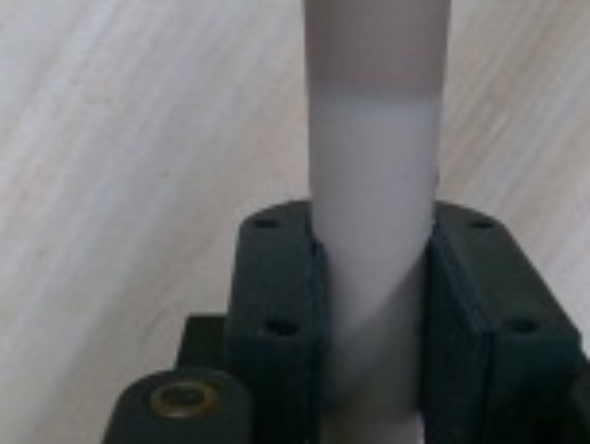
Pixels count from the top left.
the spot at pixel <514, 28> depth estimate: 16.8 cm
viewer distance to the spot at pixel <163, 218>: 16.4 cm
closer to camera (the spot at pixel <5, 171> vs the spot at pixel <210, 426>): the spot at pixel <210, 426>
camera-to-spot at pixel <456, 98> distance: 16.6 cm
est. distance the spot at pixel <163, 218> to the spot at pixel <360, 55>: 9.0 cm
